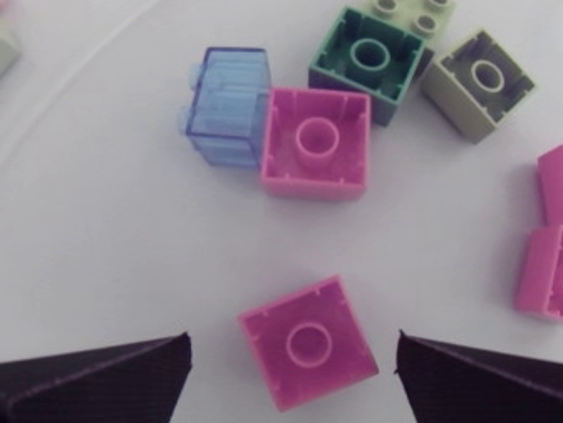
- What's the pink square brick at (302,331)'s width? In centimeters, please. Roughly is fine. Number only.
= 3
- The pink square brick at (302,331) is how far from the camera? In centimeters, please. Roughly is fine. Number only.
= 11
